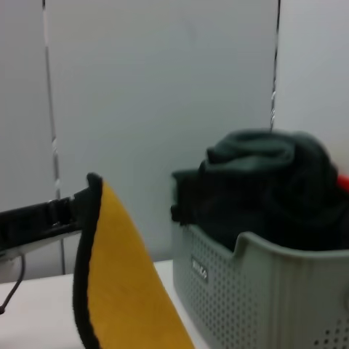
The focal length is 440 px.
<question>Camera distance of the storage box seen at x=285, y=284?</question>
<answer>39.7 cm</answer>
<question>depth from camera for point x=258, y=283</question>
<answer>42.4 cm</answer>
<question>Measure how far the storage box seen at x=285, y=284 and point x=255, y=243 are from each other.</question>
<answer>4.6 cm</answer>
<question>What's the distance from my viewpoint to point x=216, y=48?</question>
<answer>77.8 cm</answer>
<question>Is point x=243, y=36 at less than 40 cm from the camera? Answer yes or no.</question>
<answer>no</answer>
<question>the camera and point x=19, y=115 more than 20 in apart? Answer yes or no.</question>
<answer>yes</answer>
